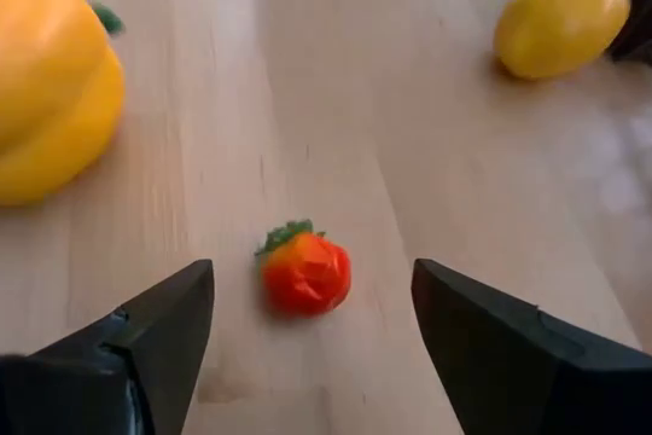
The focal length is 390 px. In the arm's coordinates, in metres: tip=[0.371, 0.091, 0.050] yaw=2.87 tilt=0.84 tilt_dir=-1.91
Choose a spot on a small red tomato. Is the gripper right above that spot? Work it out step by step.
Small red tomato: pixel (306, 272)
Spot straight below the gripper: (299, 309)
Error right in the image: about 0.002 m
Error up in the image: about 0.011 m
Image right, in the arm's axes = (cos(yaw), sin(yaw)) = (cos(2.87), sin(2.87)) = (-0.963, 0.268)
Image up, in the arm's axes = (-sin(yaw), cos(yaw)) = (-0.268, -0.963)
Move = error right * image right + error up * image up = 0.002 * (-0.963, 0.268) + 0.011 * (-0.268, -0.963) = (-0.005, -0.010) m
New position = tip + move = (0.371, 0.091) + (-0.005, -0.010) = (0.366, 0.081) m
Distance to move = sqrt((-0.005)^2 + (-0.010)^2) = 0.011 m
Lined up (within 0.02 m)? 0.011 < 0.02, so yes
